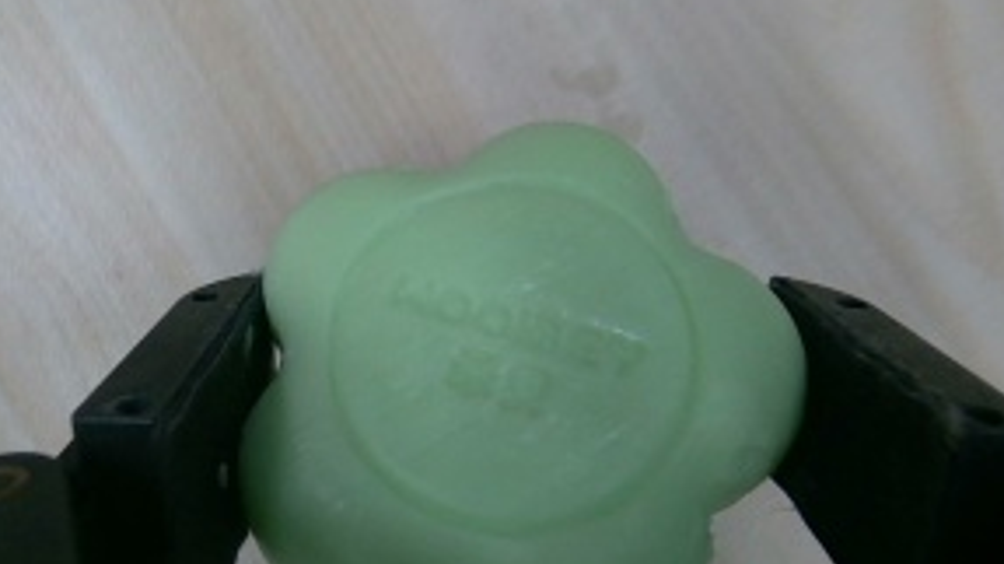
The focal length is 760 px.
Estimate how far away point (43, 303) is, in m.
0.136
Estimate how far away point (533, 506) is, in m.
0.070
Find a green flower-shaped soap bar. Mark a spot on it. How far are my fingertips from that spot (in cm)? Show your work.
Where the fingertips would meet: at (499, 310), depth ≈ 11.2 cm
Green flower-shaped soap bar: at (529, 404), depth ≈ 7.1 cm
Forward = object depth − fingertip depth = 7.1 − 11.2 = -4.1 cm
Right of the fingertips ≈ 0.0 cm
Down from the fingertips ≈ 0.6 cm
Straight-line distance = √(forward² + right² + down²) = √((-4.1)² + 0.0² + 0.6²) = 4.1 cm
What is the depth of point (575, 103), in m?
0.143
